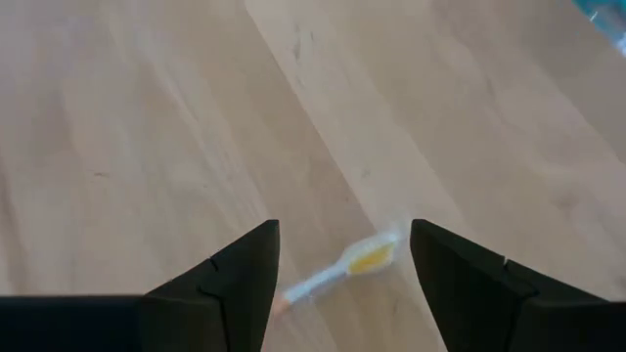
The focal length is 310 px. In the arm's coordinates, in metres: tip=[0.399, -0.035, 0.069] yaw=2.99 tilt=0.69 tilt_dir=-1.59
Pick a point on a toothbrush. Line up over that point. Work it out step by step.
Toothbrush: at (368, 255)
Where the gripper would land: (347, 248)
Gap right in the picture ≈ 0.012 m
Gap up in the picture ≈ -0.003 m
Picture right, in the arm's axes = (cos(yaw), sin(yaw)) = (cos(2.99), sin(2.99)) = (-0.989, 0.151)
Picture up, in the arm's axes = (-sin(yaw), cos(yaw)) = (-0.151, -0.989)
Move = gap right × picture right + gap up × picture up = 0.012 × (-0.989, 0.151) + (-0.003) × (-0.151, -0.989) = (-0.011, 0.005) m
Goal = tip + move = (0.399, -0.035) + (-0.011, 0.005) = (0.388, -0.030) m
Length of the move = √((-0.011)² + 0.005²) = 0.012 m
Lined up before the move (within 0.02 m)? 0.012 < 0.02, so yes
